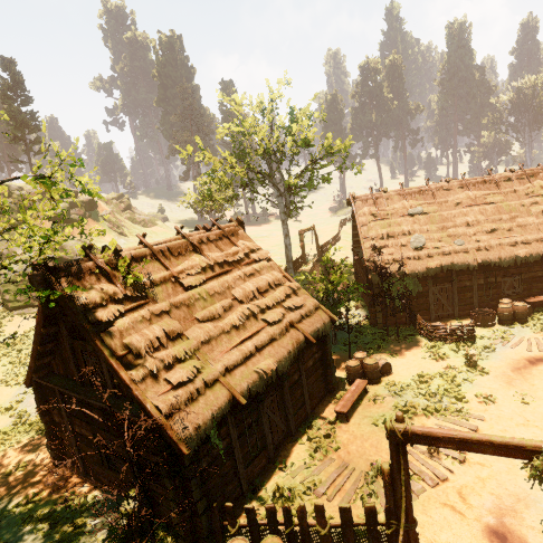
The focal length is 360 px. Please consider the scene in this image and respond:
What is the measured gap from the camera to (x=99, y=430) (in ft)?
38.4

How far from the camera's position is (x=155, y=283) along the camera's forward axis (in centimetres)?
1201

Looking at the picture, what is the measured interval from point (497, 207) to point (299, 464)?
18907 mm

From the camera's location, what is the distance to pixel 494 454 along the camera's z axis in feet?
22.5

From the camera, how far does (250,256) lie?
51.0 ft

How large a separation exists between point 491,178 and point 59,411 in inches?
1025

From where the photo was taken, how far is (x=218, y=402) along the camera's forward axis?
1002cm

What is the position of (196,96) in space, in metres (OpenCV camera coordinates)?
(-15.76, -36.83, 75.71)

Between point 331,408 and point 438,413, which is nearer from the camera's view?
point 438,413

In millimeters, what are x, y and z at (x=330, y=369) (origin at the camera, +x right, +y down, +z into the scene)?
(2552, 4215, 15362)

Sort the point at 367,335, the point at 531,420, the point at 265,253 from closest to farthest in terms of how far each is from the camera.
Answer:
the point at 531,420 < the point at 265,253 < the point at 367,335

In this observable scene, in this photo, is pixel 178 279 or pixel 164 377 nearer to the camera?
pixel 164 377

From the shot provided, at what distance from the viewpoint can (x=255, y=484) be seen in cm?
1168

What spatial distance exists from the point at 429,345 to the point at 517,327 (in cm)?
513

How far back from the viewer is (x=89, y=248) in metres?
11.5

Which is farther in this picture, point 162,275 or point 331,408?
point 331,408

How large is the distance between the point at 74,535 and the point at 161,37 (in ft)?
305

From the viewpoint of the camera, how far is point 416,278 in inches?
817

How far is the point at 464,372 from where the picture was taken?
15558mm

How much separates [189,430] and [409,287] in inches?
624

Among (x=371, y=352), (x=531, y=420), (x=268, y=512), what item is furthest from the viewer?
(x=371, y=352)

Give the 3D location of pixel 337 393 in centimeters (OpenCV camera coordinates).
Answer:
(293, 536, 1560)

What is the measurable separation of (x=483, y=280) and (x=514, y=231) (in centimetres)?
342
